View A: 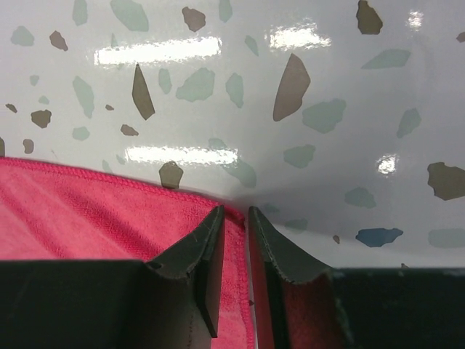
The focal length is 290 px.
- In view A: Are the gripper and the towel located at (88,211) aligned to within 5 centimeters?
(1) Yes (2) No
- 2
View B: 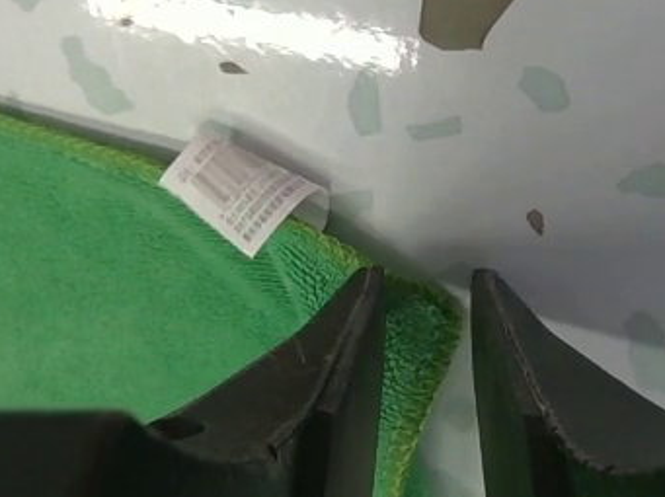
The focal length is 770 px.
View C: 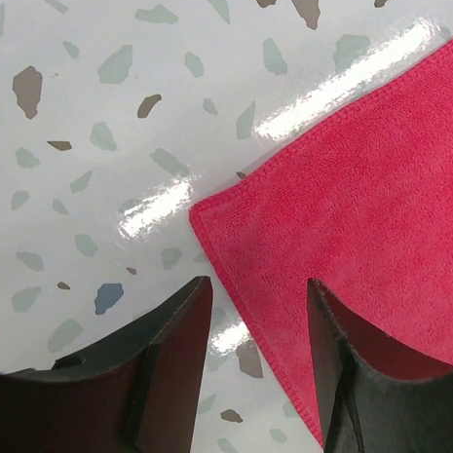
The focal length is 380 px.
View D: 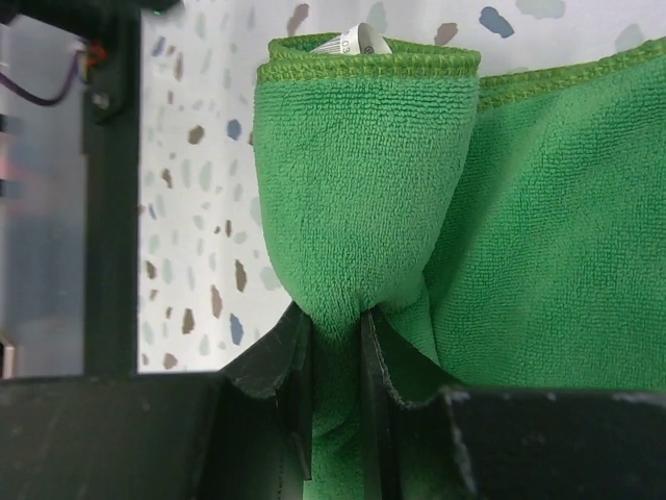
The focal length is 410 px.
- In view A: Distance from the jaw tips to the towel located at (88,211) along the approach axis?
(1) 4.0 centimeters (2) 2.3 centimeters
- 2
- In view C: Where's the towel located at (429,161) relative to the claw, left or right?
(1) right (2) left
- 1
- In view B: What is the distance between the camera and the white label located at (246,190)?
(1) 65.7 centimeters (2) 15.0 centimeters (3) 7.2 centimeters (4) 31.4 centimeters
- 2
